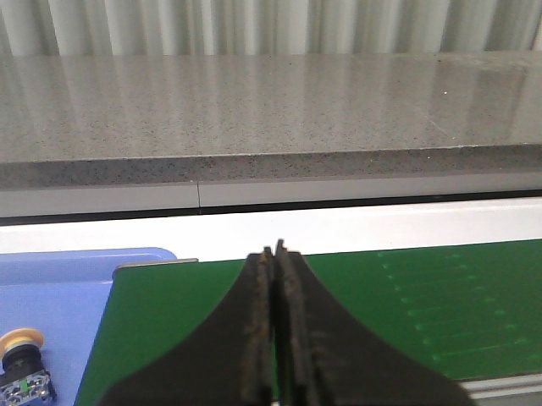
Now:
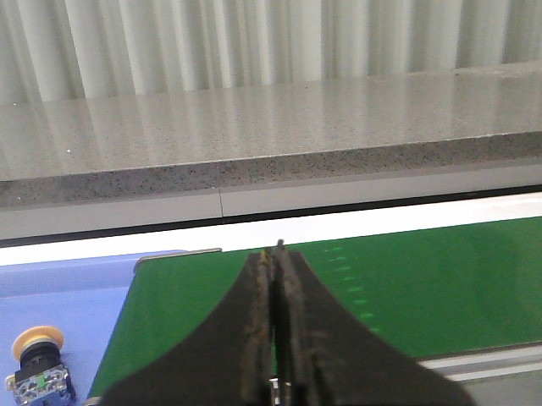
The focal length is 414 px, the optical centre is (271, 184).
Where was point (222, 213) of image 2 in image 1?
[199, 203]
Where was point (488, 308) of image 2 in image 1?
[434, 342]
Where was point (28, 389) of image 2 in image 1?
[12, 394]
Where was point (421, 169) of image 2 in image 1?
[393, 173]
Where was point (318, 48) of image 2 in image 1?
[304, 22]
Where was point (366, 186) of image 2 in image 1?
[339, 185]
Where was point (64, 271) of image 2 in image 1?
[42, 264]
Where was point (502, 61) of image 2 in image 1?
[485, 47]
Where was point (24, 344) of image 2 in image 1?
[6, 346]
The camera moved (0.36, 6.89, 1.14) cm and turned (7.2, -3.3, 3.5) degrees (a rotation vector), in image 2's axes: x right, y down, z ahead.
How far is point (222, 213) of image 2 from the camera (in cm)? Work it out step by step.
Same point in image 1: (199, 203)
Lens distortion: small
Without the rotation = (199, 203) rotated by (-7.2, 3.3, -3.5) degrees = (225, 259)
Shift in y = 259 - 213 = 46 px
Pixels from centre = 259 - 184 = 75 px
Depth = (focal length · move down - pixels from centre · move ahead) / shift = (414 · 6.89 - 75 · 1.14) / 46 = (2852.46 - 85.5) / 46 = 2766.96 / 46 = 60.2 cm
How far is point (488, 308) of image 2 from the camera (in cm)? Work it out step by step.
Same point in image 1: (434, 342)
Lens distortion: small
Without the rotation = (434, 342) rotated by (-7.2, 3.3, -3.5) degrees = (485, 398)
Shift in y = 398 - 308 = 90 px
Pixels from centre = 398 - 184 = 214 px
Depth = (focal length · move down - pixels from centre · move ahead) / shift = (414 · 6.89 - 214 · 1.14) / 90 = (2852.46 - 243.96) / 90 = 2608.5 / 90 = 29.0 cm
